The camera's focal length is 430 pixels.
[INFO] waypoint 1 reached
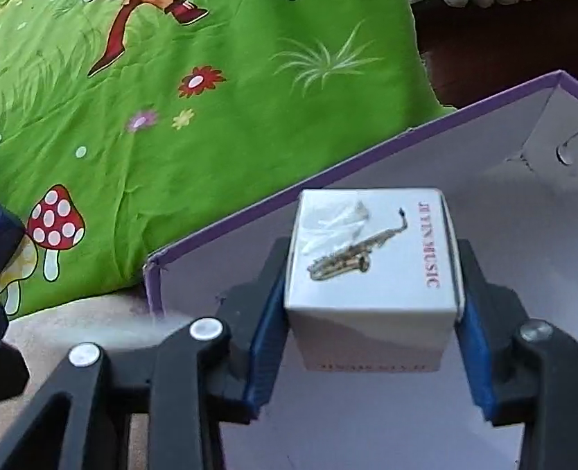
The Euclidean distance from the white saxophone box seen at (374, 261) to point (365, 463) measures 239 millimetres.
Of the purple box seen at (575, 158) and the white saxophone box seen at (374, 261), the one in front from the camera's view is the white saxophone box.
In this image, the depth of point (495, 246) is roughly 286 millimetres.
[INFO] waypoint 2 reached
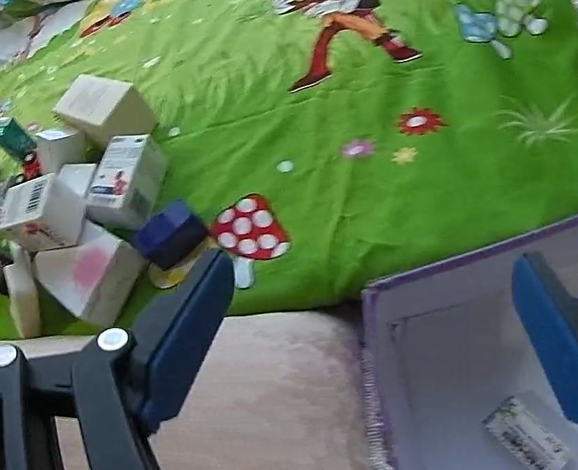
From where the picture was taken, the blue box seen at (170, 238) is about 296 millimetres away.
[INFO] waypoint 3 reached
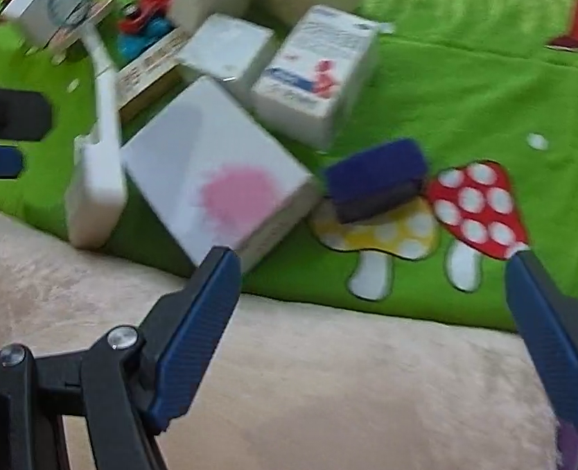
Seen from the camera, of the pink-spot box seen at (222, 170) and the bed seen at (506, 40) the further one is the bed.
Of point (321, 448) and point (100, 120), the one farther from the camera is point (100, 120).
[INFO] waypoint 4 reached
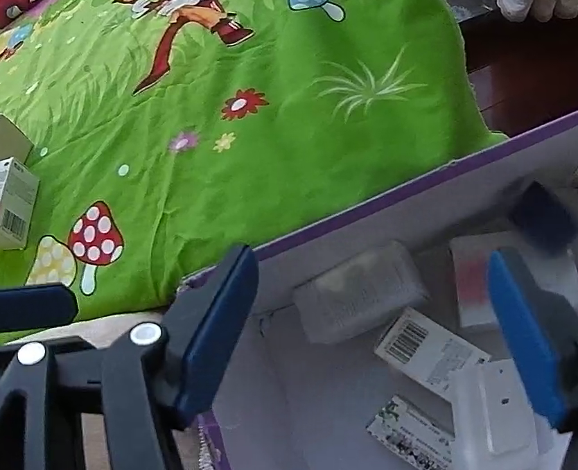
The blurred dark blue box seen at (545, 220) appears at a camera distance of 265 millimetres.
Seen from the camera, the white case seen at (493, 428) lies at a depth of 225 millimetres.
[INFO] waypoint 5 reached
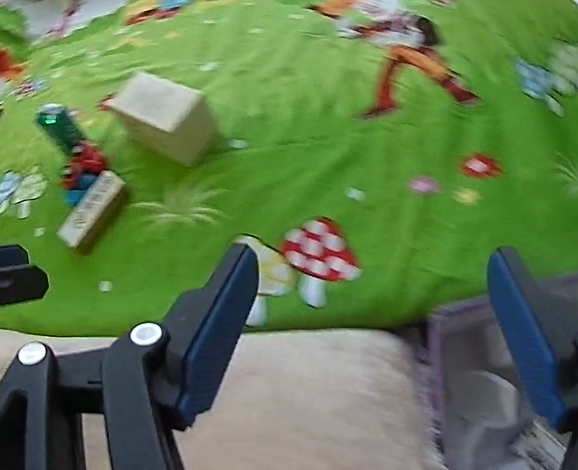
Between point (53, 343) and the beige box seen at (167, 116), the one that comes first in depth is point (53, 343).
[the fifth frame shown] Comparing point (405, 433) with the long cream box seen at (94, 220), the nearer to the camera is point (405, 433).
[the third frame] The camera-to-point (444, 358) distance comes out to 167 millimetres.
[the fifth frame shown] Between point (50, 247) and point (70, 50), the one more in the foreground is point (50, 247).
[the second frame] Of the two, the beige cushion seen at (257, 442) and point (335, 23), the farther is point (335, 23).
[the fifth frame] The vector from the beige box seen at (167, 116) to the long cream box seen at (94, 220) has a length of 117 millimetres.
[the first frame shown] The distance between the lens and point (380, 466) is 274 millimetres.
